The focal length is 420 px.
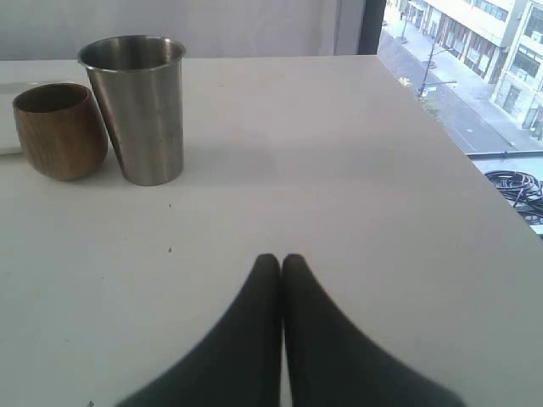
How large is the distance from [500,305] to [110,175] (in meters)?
0.369

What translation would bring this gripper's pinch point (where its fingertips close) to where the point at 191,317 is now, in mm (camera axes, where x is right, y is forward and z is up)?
(-57, 173, -59)

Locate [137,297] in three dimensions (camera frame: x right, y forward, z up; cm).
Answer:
(-9.7, 30.6, -8.2)

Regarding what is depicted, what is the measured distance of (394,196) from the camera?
425 millimetres

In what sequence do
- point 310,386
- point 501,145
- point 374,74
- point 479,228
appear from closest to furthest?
1. point 310,386
2. point 479,228
3. point 374,74
4. point 501,145

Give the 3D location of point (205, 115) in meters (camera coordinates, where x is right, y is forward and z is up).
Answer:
(-0.086, 0.554, 0.092)

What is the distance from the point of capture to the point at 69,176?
0.405 metres

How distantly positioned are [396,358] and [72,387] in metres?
0.201

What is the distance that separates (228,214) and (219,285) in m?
0.086

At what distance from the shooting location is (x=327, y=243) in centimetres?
36.1

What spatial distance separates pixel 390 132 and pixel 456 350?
0.315m

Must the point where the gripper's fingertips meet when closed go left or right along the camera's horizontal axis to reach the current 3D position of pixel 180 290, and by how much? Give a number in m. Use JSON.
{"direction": "left", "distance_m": 0.069}

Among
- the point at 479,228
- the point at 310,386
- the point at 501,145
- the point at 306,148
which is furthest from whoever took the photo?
the point at 501,145

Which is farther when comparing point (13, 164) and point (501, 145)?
point (501, 145)

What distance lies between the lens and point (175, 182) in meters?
0.425

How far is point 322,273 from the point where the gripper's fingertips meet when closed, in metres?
0.220

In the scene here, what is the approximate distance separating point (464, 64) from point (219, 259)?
6.930 ft

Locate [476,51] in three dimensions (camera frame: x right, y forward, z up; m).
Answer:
(0.996, 2.044, 0.648)

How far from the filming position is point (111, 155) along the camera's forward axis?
461mm

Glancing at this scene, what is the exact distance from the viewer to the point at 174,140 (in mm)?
399

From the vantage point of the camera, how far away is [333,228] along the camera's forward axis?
37.8 cm

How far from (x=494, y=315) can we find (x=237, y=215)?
21.9 centimetres

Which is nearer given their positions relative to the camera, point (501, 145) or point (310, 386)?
point (310, 386)

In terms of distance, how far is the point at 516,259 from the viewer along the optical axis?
35.8 cm

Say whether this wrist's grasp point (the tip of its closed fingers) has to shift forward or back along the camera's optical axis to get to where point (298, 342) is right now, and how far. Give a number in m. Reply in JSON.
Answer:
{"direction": "back", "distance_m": 0.040}

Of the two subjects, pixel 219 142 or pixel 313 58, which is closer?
pixel 219 142

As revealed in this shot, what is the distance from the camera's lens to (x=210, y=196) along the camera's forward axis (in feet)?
1.344
